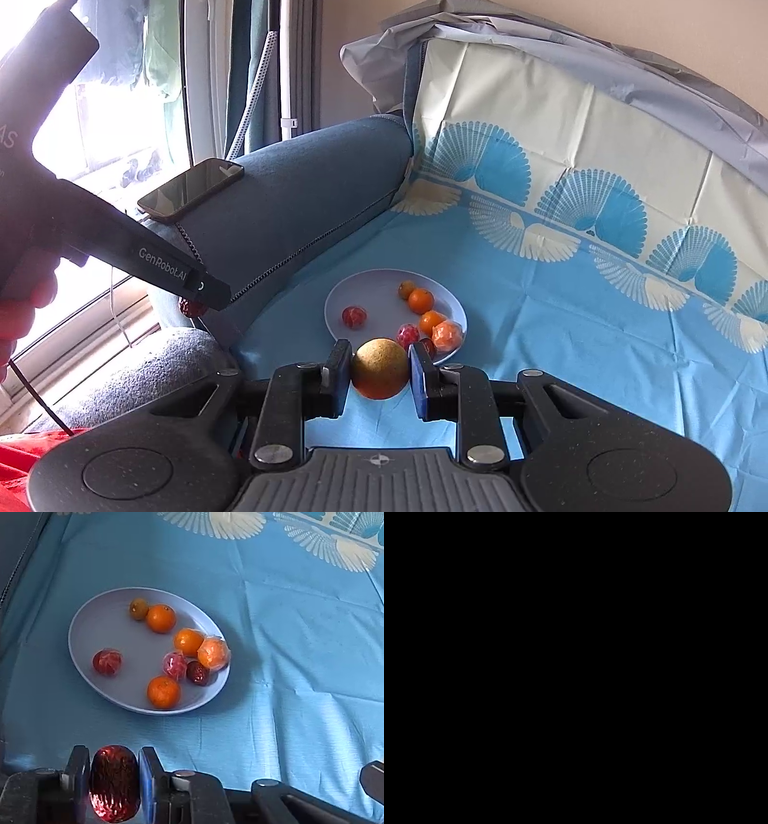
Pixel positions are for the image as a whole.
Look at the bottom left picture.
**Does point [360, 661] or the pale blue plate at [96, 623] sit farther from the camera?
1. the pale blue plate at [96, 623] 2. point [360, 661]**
2

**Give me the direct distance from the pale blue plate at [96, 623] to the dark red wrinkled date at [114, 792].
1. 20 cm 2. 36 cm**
2

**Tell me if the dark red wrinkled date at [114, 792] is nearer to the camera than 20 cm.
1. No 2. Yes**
2

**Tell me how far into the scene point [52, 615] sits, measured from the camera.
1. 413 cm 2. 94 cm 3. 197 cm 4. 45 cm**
4

